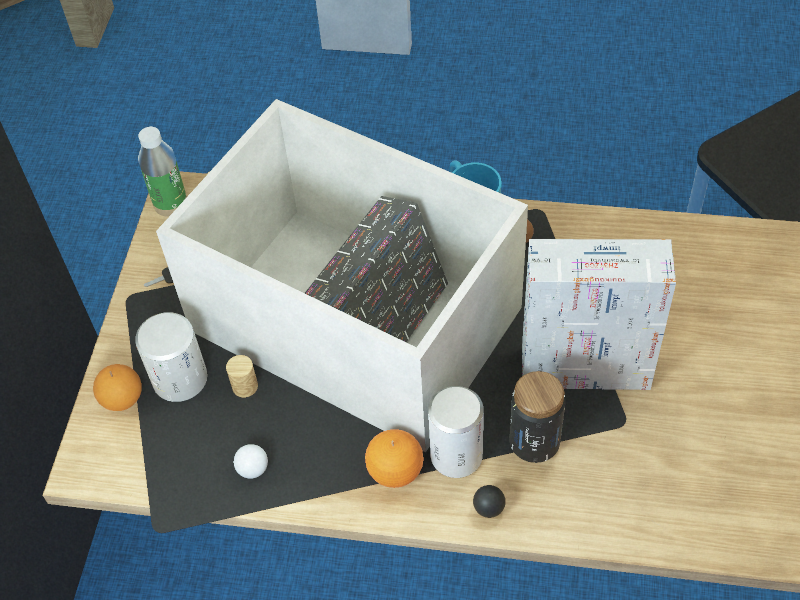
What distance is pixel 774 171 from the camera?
222.9cm

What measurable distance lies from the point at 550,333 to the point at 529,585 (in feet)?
3.098

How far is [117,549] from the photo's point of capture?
7.691 feet

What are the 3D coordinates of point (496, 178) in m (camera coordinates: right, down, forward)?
(0.136, -0.171, 1.676)

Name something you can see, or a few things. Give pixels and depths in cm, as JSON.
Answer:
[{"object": "ball", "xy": [489, 501], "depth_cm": 143.9}]

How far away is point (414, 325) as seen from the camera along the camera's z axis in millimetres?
1606

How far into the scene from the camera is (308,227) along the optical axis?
174.5 centimetres

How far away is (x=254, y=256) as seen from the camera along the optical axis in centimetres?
170.2

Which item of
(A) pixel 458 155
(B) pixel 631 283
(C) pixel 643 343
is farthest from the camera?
(A) pixel 458 155

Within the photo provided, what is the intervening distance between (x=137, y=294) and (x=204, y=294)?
0.652ft

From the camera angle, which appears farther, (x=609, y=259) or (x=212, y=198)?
(x=212, y=198)

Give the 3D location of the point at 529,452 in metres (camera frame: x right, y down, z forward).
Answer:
(0.161, 0.190, 1.482)

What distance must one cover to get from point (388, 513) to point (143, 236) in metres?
0.581

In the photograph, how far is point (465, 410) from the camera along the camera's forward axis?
1.416 m

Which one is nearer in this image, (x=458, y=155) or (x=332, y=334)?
(x=332, y=334)

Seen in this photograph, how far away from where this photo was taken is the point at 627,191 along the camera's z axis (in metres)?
2.816

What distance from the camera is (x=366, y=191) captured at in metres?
1.621

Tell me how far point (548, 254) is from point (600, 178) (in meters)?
1.494
